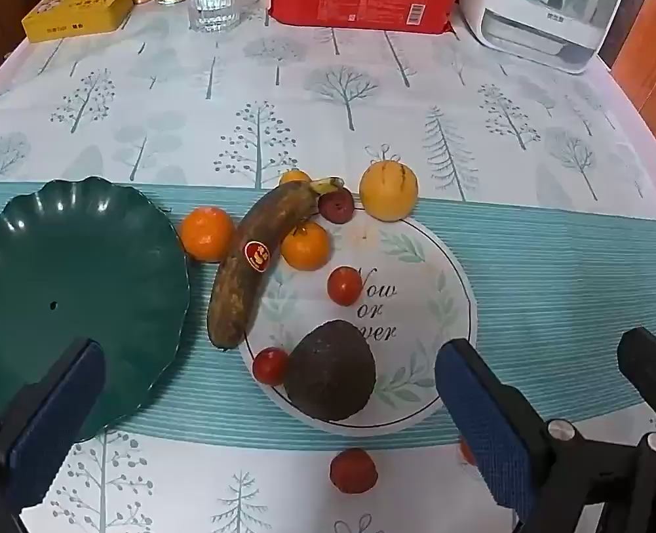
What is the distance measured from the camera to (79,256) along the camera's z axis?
30.4 cm

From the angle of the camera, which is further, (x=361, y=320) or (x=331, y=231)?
(x=331, y=231)

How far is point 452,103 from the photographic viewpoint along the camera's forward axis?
47.3cm

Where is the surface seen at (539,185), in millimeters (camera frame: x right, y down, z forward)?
(254, -88, 425)

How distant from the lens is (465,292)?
1.137 ft

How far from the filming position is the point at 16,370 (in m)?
0.25

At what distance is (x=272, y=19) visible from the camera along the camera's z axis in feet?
1.74

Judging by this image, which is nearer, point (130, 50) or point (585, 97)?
point (130, 50)

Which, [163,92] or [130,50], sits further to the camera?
[130,50]

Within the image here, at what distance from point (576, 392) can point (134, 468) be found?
37.6cm

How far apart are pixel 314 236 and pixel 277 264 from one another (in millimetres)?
43

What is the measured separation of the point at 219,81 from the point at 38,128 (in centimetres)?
23.9

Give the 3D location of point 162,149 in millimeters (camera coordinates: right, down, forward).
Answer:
(-171, -121, 381)

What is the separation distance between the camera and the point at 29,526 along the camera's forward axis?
0.20 m

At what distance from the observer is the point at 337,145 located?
0.41 metres

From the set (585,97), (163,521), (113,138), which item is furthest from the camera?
(585,97)

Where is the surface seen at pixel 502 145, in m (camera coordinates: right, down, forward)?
(0.219, -0.141, 0.447)

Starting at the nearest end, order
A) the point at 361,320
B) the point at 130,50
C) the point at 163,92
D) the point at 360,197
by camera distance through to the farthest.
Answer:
the point at 361,320 → the point at 360,197 → the point at 163,92 → the point at 130,50

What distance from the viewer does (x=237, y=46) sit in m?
0.48

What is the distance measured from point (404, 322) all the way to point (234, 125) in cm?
26.8

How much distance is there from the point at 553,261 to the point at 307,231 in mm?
262

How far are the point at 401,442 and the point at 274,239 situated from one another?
0.602 ft

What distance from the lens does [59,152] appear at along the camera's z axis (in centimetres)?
36.4
